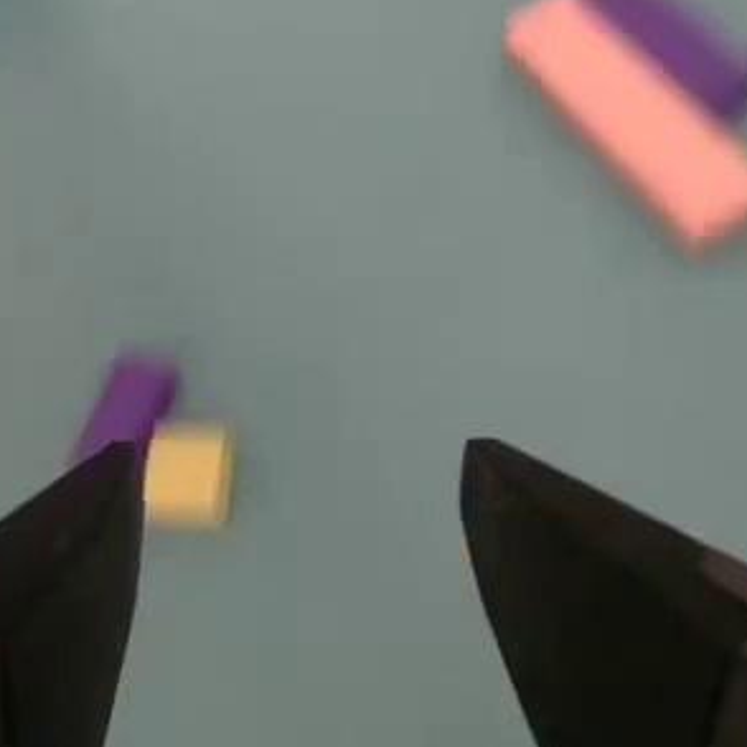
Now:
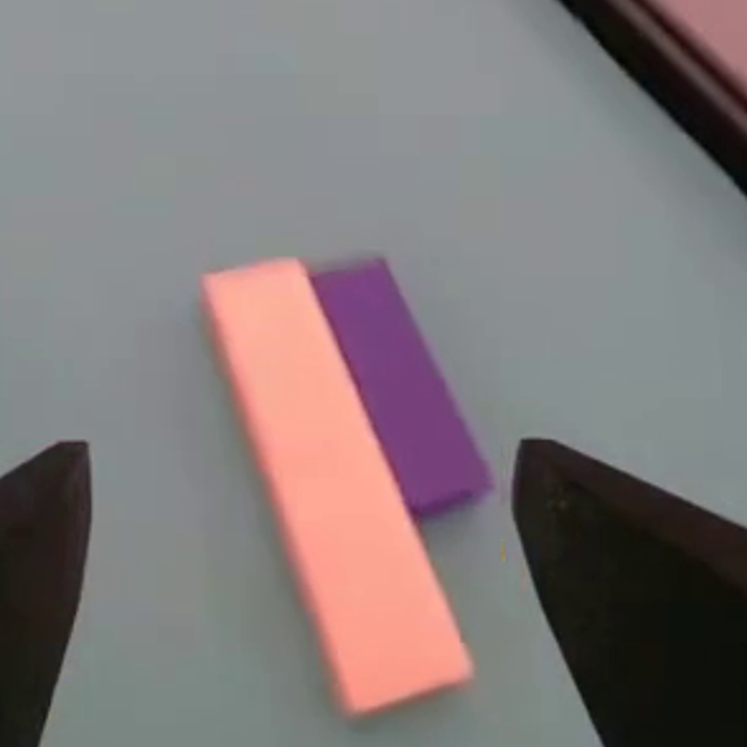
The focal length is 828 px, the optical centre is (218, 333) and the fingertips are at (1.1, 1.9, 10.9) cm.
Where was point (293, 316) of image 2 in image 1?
[579, 24]
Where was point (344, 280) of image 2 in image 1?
out of view
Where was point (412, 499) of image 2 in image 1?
[715, 104]
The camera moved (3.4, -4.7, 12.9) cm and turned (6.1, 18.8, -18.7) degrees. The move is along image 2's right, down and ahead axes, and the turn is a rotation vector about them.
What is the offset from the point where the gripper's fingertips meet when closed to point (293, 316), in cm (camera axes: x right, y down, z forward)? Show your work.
Match in image 1: (579, 24)
Lens distortion: small
With the camera's turn undone = (579, 24) rotated by (-6.1, -18.8, 18.7) degrees = (341, 218)
Shift in y = 218 - 316 = -98 px
Pixels from centre = 218 - 333 = -115 px
Depth = (focal length * move down - pixels from centre * move ahead) / shift = (828 * (-4.7) - (-115) * 12.9) / (-98) = (-3891.6 - (-1483.5)) / (-98) = -2408.1 / (-98) = 24.6 cm
Right of the camera = (x - centre x) * depth / focal length = (293 - 218) * 24.6 / 828 = 2.2 cm
Down from the camera = (y - centre y) * depth / focal length = (316 - 333) * 24.6 / 828 = -0.5 cm
Offset = (right, down, depth) - fingertips = (2.2, -0.5, 24.6) - (1.1, 1.9, 10.9) = (1.1, -2.4, 13.7) cm
Would closing now pinch that exact spot? no
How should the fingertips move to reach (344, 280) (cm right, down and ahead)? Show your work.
Match in image 1: out of view, so can't triangulate
Estimated depth ~ 25.0 cm
Right of the camera = (x - centre x) * depth / focal length = (344 - 218) * 25.0 / 828 = 3.8 cm
Down from the camera = (y - centre y) * depth / focal length = (280 - 333) * 25.0 / 828 = -1.6 cm
Offset = (right, down, depth) - fingertips = (3.8, -1.6, 25.0) - (1.1, 1.9, 10.9) = (2.7, -3.5, 14.1) cm
Would closing now pinch that exact spot? no
